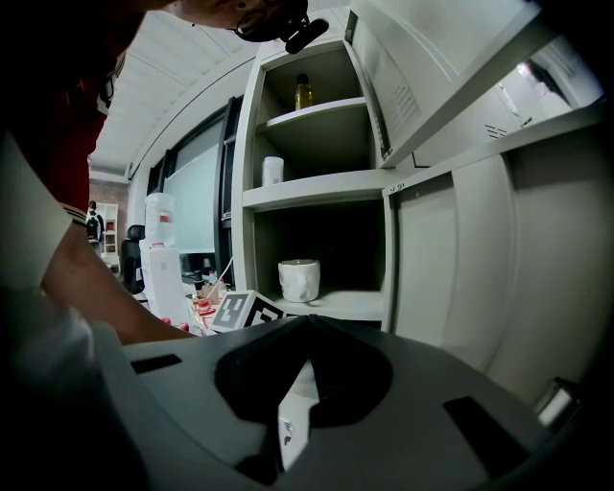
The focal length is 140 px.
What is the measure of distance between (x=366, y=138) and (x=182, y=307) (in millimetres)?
1780

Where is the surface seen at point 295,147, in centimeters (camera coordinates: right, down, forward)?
(-3.9, -30.2, 40.4)

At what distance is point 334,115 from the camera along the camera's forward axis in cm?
27.1

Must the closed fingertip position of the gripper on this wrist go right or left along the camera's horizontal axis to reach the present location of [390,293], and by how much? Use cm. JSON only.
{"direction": "right", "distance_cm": 12.4}

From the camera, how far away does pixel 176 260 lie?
1048 millimetres

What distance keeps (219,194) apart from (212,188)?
0.26 metres

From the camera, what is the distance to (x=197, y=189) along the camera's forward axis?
1.43 meters

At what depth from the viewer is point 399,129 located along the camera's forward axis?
0.14 m

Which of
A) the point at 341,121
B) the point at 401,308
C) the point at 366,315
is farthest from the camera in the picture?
the point at 341,121

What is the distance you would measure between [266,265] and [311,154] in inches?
15.52

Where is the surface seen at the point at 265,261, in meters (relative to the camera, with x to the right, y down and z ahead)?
(-0.099, 0.041, 0.329)

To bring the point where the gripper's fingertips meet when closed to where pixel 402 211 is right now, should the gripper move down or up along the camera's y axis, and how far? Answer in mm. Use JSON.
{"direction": "up", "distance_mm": 95}

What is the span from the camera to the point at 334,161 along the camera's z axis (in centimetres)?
50.6

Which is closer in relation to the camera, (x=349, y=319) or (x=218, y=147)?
(x=349, y=319)

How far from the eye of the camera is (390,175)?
0.17 m

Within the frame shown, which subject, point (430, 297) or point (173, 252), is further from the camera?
point (173, 252)

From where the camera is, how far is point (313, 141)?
1.240 feet

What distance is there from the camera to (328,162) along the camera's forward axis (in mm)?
512

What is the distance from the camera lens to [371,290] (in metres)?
0.35

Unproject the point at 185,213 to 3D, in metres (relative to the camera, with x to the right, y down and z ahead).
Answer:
(-1.572, -0.392, 1.529)

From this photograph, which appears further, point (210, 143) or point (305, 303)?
point (210, 143)

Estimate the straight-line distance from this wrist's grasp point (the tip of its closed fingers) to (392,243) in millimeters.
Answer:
152

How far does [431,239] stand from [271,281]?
33.4 cm

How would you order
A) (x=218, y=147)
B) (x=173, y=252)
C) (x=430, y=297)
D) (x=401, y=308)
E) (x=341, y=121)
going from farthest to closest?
(x=218, y=147)
(x=173, y=252)
(x=341, y=121)
(x=401, y=308)
(x=430, y=297)

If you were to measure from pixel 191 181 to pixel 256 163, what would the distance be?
1.92 metres

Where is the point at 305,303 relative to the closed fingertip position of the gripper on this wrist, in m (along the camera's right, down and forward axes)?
(0.003, 0.077, 0.196)

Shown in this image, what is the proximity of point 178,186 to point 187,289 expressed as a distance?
1464 millimetres
